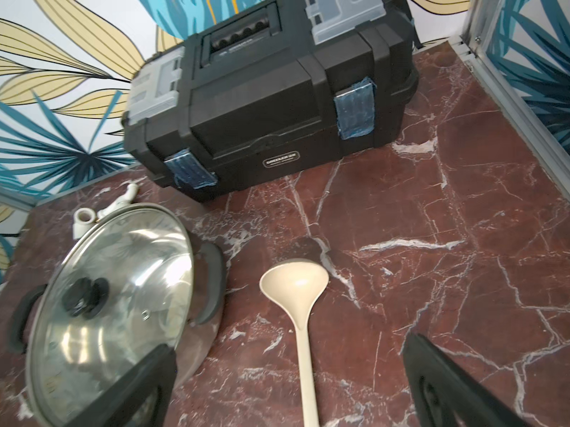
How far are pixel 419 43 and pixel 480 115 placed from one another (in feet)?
0.640

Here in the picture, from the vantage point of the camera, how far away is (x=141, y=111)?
0.340 metres

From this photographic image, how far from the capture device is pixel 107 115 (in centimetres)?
52.5

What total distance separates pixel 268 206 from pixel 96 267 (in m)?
0.292

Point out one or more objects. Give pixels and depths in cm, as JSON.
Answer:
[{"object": "black toolbox", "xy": [267, 100], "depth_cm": 29.4}, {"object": "cream spoon", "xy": [302, 332], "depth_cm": 32.3}]

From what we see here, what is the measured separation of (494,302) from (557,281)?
2.68 inches

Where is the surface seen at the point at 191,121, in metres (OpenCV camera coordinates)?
(-0.122, -0.112, 0.314)

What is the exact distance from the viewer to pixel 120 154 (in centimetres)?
61.6

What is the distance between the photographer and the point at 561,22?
0.307 metres

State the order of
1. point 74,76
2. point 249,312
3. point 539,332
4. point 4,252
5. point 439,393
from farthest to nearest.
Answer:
point 4,252
point 74,76
point 249,312
point 539,332
point 439,393

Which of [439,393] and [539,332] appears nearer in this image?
[439,393]

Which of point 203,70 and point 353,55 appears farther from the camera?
point 203,70

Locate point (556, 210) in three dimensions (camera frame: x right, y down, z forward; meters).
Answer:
(0.332, -0.004, 0.288)

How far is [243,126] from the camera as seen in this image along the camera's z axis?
321 mm

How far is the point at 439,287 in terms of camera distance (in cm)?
30.0

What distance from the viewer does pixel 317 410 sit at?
29.5 centimetres

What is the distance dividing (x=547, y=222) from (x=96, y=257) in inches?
24.81

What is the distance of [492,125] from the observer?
0.351 m
